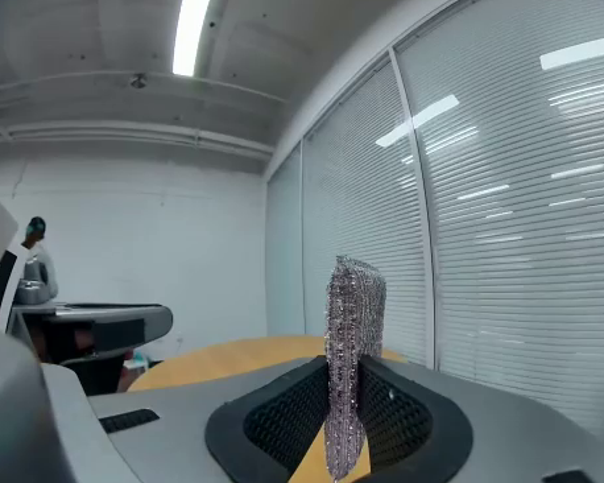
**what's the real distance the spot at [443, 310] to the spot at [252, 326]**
About 2.22 metres.

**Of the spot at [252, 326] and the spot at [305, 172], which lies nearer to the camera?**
The spot at [305, 172].

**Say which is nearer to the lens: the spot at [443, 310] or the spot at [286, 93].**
The spot at [443, 310].

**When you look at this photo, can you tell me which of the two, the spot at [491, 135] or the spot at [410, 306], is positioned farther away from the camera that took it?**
The spot at [410, 306].

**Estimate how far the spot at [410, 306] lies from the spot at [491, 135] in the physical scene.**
About 0.66 metres.

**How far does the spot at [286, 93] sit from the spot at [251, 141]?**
About 0.76 metres.

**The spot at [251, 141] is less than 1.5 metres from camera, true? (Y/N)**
N.

